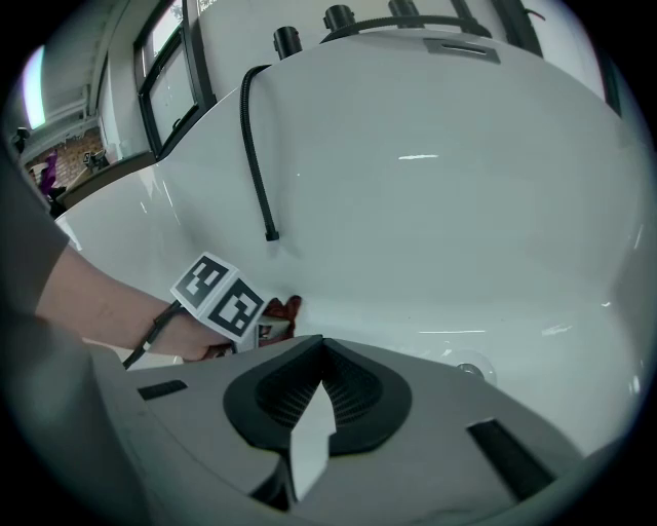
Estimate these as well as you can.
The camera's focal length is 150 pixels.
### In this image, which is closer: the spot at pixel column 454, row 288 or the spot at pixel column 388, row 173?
I'd say the spot at pixel column 388, row 173.

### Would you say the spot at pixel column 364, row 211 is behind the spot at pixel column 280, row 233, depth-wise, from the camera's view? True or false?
false

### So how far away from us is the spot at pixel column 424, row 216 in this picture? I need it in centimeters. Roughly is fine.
18cm from the camera.

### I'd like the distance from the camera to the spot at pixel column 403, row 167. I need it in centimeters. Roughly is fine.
It's 16cm away.

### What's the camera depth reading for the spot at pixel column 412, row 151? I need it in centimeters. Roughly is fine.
Roughly 15cm from the viewpoint.

